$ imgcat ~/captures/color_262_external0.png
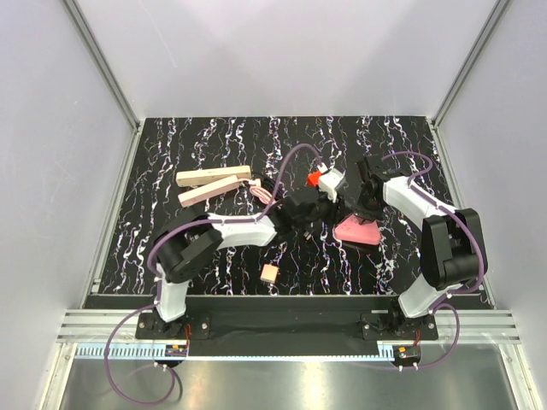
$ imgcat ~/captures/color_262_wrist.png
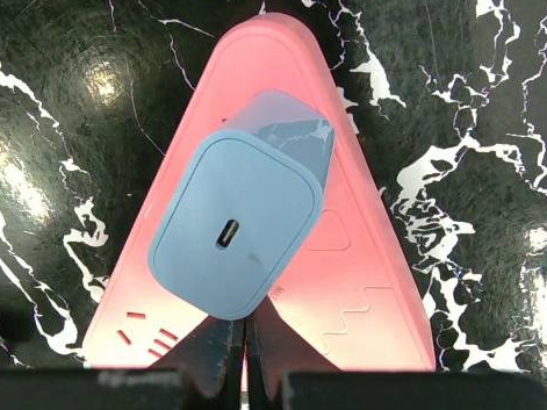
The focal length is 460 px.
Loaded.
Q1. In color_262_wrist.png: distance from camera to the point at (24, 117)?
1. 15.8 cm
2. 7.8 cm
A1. 1. 15.8 cm

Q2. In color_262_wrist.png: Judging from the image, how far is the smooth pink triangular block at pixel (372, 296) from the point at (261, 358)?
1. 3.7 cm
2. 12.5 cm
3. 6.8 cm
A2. 3. 6.8 cm

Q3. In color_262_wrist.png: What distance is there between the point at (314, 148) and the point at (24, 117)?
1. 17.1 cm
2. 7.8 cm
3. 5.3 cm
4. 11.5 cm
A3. 4. 11.5 cm

